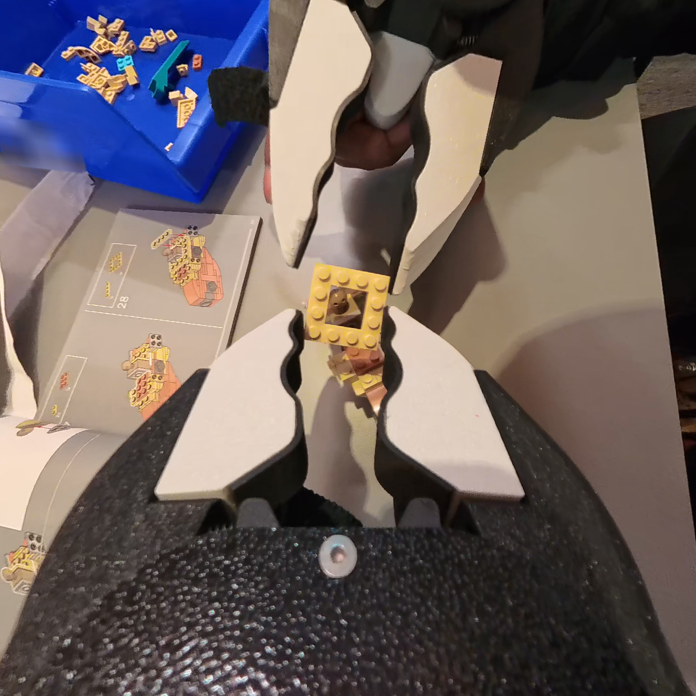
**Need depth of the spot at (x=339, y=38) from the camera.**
110 mm, roughly.

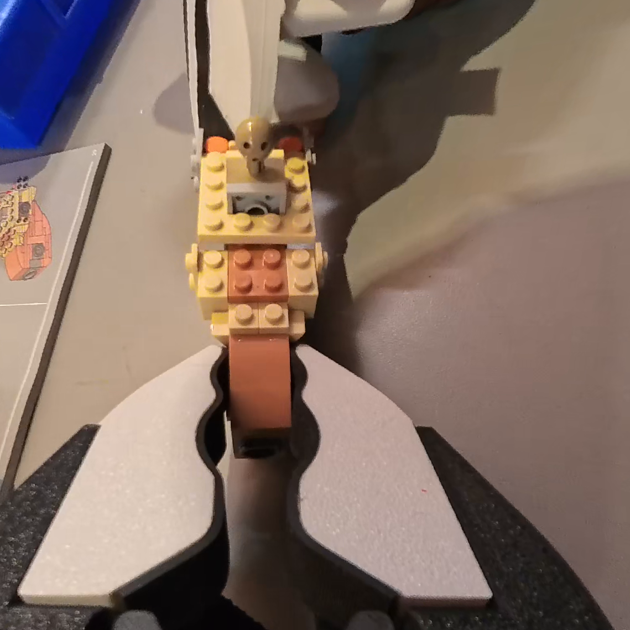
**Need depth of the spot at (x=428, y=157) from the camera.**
188 mm, roughly.

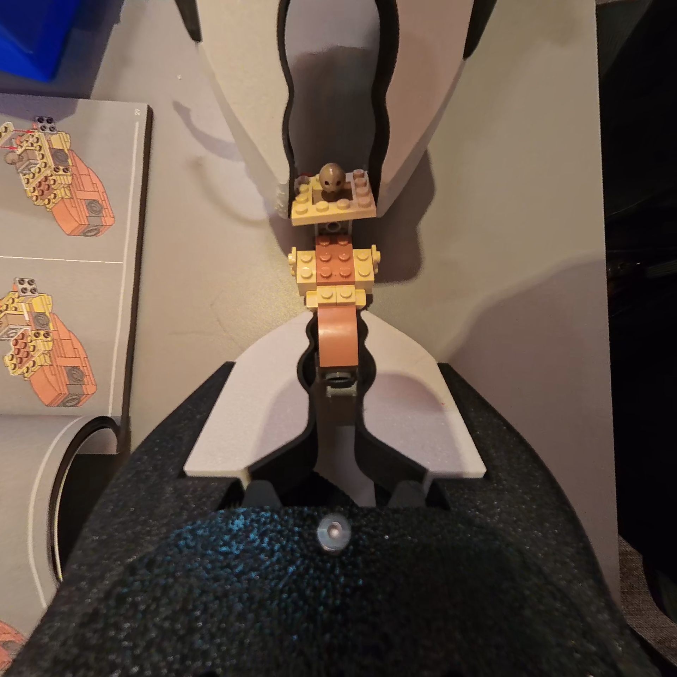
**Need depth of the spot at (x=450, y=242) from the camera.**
171 mm, roughly.

